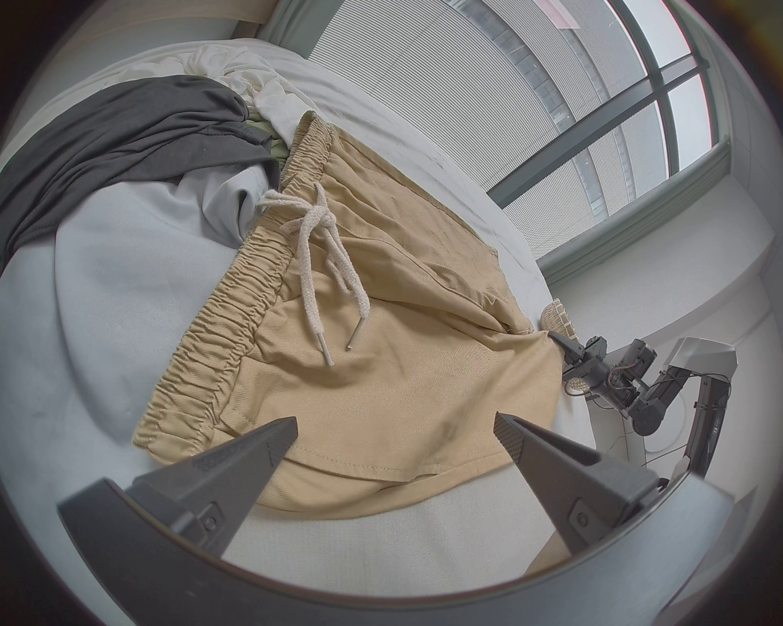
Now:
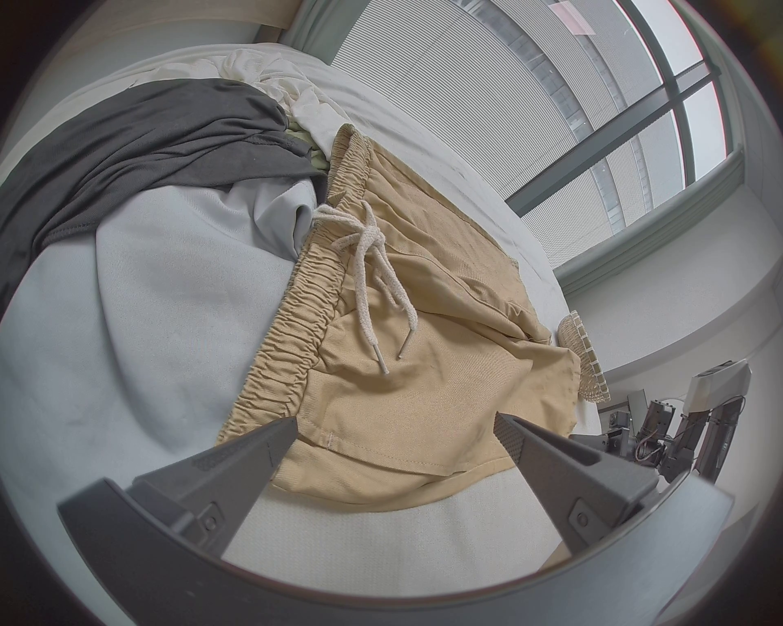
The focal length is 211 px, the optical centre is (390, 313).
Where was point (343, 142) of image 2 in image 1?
[304, 128]
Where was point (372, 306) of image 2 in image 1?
[321, 292]
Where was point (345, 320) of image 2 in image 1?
[288, 306]
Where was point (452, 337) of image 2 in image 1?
[417, 328]
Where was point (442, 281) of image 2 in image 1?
[403, 266]
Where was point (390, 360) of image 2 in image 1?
[337, 350]
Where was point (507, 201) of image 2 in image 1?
[488, 192]
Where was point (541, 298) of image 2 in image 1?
[523, 287]
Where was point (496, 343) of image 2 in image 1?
[468, 336]
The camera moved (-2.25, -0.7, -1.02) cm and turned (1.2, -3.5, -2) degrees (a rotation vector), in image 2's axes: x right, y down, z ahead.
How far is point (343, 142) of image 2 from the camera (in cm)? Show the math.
In image 1: (304, 128)
Lens distortion: too large to triangulate
Depth by eye ≈ 19.4 cm
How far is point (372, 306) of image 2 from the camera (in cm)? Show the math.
In image 1: (321, 292)
Lens distortion: small
Corrected for the turn = (321, 292) rotated by (-1.2, 3.5, 2) degrees = (336, 295)
Shift in x = 336 - 372 = -36 px
Pixels from centre = 336 - 390 = -54 px
Depth = (focal length · move right - pixels from centre · move ahead) / shift = (211 · (-2.25) - (-54) · (-1.02)) / (-36) = (-474.75 - 55.08) / (-36) = -529.83 / (-36) = 14.7 cm
